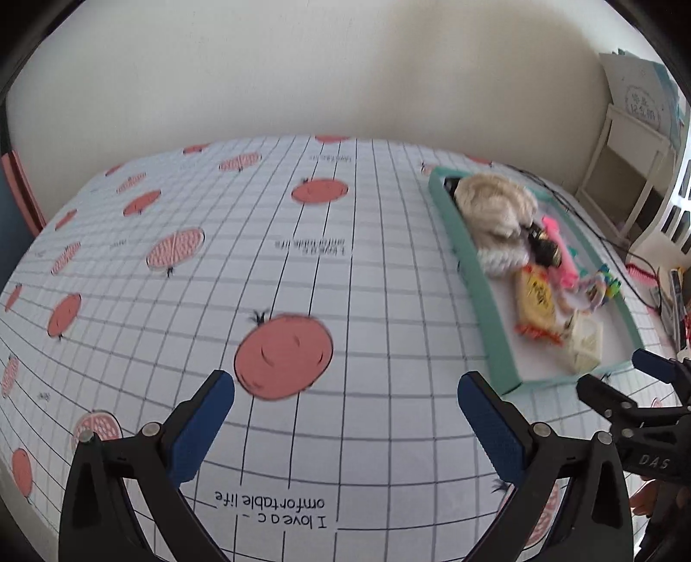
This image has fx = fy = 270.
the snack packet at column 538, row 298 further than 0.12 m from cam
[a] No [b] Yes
b
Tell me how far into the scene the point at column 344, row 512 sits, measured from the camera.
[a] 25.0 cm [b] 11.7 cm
b
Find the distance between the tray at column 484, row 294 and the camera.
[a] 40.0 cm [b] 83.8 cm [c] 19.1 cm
c
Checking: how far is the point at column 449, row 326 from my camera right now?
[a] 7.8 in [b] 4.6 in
a
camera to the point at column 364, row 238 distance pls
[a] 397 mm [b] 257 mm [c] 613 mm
b
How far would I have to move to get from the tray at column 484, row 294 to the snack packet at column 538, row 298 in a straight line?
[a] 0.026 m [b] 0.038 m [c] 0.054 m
c
